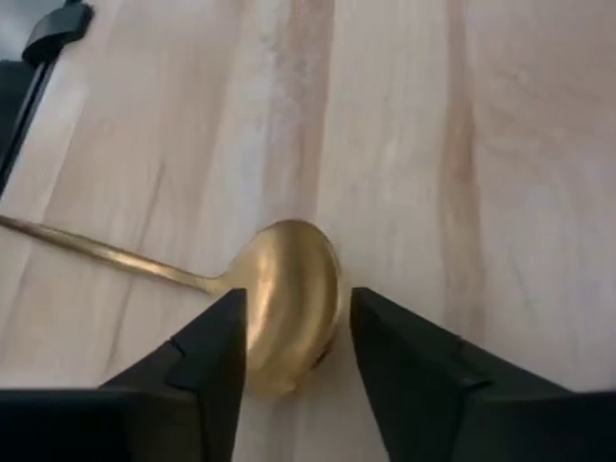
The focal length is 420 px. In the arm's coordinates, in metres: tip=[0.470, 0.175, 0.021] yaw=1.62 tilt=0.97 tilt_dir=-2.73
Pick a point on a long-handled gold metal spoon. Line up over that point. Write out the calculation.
Long-handled gold metal spoon: pixel (282, 306)
Spot straight below the gripper: (297, 304)
Offset right in the image ~ -0.003 m
Offset up in the image ~ -0.001 m
Image right, in the arm's axes = (cos(yaw), sin(yaw)) = (cos(1.62), sin(1.62)) = (-0.049, 0.999)
Image up, in the arm's axes = (-sin(yaw), cos(yaw)) = (-0.999, -0.049)
Move = offset right * image right + offset up * image up = -0.003 * (-0.049, 0.999) + (-0.001) * (-0.999, -0.049) = (0.001, -0.003) m
New position = tip + move = (0.470, 0.175) + (0.001, -0.003) = (0.471, 0.172) m
Length of the move = sqrt(0.001**2 + (-0.003)**2) = 0.003 m
Lined up to begin with (within 0.02 m)? 0.003 < 0.02, so yes
